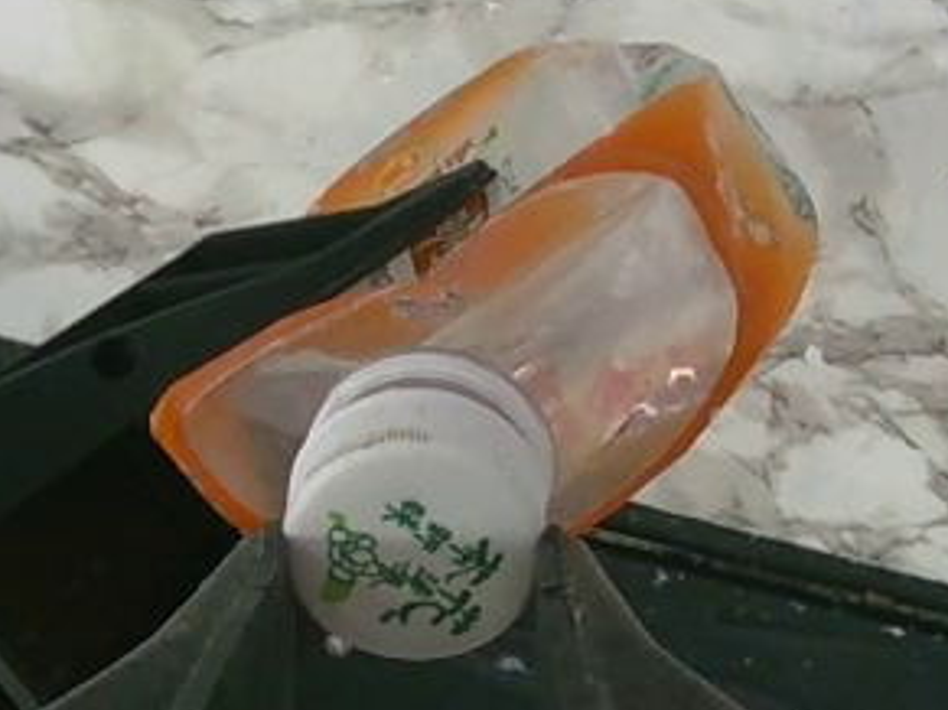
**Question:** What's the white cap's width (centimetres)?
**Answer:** 3 cm

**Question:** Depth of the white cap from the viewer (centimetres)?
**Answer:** 14 cm

